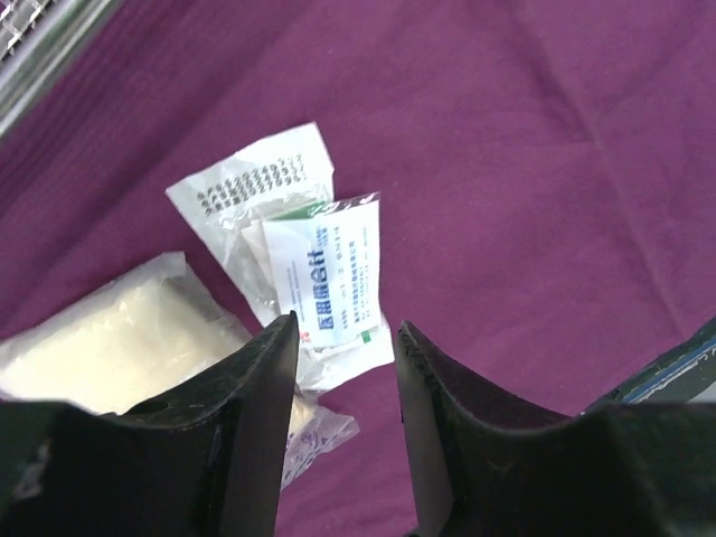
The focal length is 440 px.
[request] What is the distance between the camera and the spot at pixel (351, 166)? (Unit: cm) No need to be exact.
[reply] That's 17cm.
[request] Find the distance between the spot at pixel (587, 265) and the camera. (Unit: cm) No need to be exact.
[reply] Roughly 23cm.
[request] Let me know the depth of the spot at pixel (122, 276). (Unit: cm) No need to be exact.
[reply] 16cm or so.
[request] Work out which of the spot at pixel (597, 125) and the spot at pixel (253, 31) is closer to the camera.
[reply] The spot at pixel (253, 31) is nearer.
[request] Estimate depth: the spot at pixel (431, 286). (Unit: cm) No need to be exact.
[reply] It's roughly 21cm from the lens.
[request] How much distance separates the camera from the spot at pixel (621, 106)? (Unit: cm) No need to be exact.
[reply] Somewhere near 19cm.
[request] Estimate how far the spot at pixel (253, 31) lies from the spot at pixel (621, 106) in the physical scene. (Unit: cm) No need to be exact.
[reply] Around 16cm.
